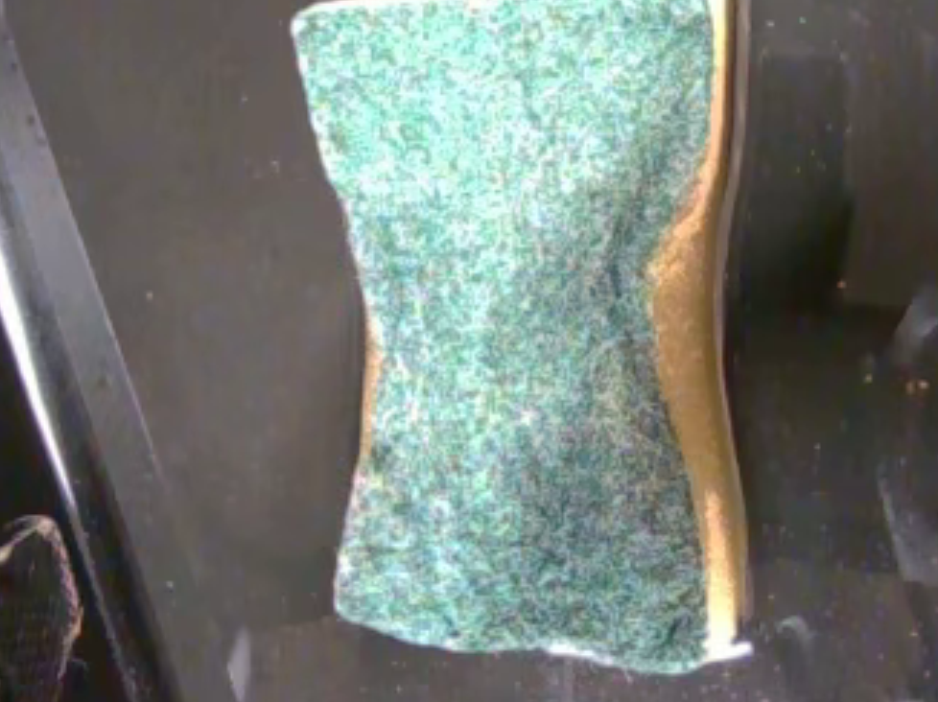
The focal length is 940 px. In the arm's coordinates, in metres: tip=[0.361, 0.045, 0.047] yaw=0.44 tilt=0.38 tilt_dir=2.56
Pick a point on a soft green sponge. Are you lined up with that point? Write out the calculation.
Soft green sponge: pixel (522, 309)
Going straight down, the gripper lands at: (554, 478)
Gap right in the picture ~ -0.005 m
Gap up in the picture ~ 0.022 m
Picture right, in the arm's axes = (cos(yaw), sin(yaw)) = (cos(0.44), sin(0.44)) = (0.905, 0.426)
Picture up, in the arm's axes = (-sin(yaw), cos(yaw)) = (-0.426, 0.905)
Move = gap right * picture right + gap up * picture up = -0.005 * (0.905, 0.426) + 0.022 * (-0.426, 0.905) = (-0.014, 0.018) m
Target = tip + move = (0.361, 0.045) + (-0.014, 0.018) = (0.347, 0.063) m
Distance to move = sqrt((-0.014)**2 + 0.018**2) = 0.023 m
Lined up (within 0.02 m)? 0.023 >= 0.02, so no
